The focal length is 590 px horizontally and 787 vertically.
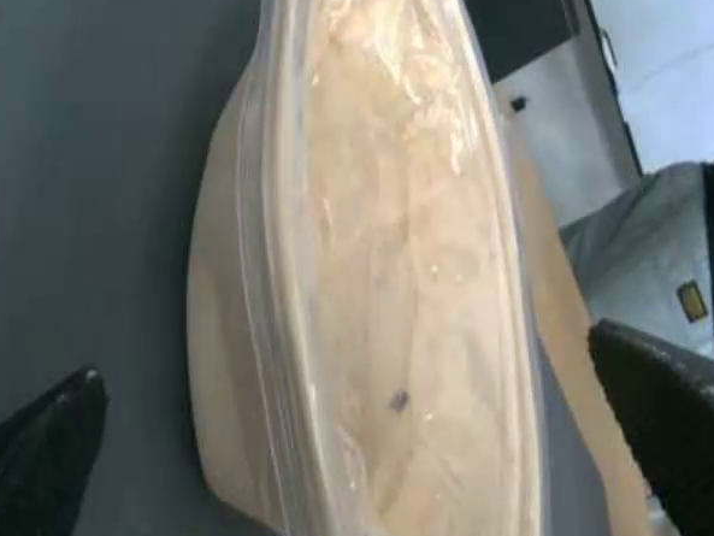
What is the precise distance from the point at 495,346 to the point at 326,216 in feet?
0.24

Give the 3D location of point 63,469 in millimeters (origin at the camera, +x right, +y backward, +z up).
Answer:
(-49, -92, -25)

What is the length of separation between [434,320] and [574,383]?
0.48m

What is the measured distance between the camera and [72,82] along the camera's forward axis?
144 millimetres

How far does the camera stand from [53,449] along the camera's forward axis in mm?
89

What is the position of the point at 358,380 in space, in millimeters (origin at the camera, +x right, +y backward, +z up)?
(0, -183, -26)

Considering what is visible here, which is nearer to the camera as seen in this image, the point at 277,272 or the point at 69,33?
the point at 277,272

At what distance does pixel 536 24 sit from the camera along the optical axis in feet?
1.73

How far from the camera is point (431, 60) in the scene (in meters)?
0.23

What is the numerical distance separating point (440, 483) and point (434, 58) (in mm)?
121

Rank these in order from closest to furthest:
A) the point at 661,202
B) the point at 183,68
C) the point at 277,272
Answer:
the point at 277,272
the point at 183,68
the point at 661,202

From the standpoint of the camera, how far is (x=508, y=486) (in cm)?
18.6

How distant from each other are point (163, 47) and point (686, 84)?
9.315 feet

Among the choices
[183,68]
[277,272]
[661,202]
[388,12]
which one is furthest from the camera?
[661,202]

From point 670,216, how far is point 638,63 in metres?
1.70

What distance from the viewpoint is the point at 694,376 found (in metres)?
0.10

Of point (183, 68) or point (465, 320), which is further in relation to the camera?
point (465, 320)

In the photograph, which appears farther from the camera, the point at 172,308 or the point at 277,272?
the point at 172,308

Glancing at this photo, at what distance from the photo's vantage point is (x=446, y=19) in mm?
233

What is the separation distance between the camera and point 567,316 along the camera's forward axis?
0.69 meters

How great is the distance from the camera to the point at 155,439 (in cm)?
13.9

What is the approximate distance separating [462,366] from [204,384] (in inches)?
3.93

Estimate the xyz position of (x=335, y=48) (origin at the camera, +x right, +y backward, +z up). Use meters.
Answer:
(-0.008, -0.201, 0.055)
